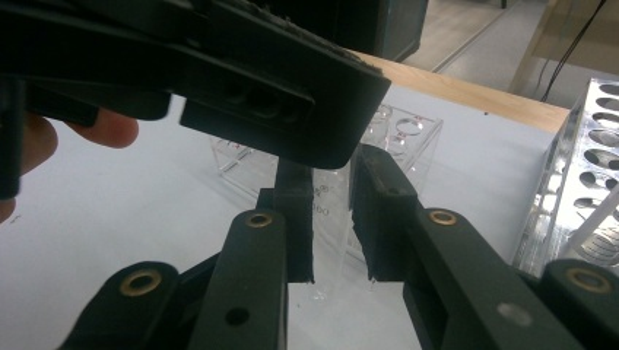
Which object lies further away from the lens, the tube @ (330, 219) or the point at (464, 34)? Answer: point at (464, 34)
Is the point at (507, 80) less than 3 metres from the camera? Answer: Yes
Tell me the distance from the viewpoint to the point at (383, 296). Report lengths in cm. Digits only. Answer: 19.7
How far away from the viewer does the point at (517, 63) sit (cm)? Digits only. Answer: 198.4
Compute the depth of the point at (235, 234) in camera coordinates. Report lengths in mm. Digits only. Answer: 68
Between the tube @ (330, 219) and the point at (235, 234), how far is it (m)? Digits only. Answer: 0.039
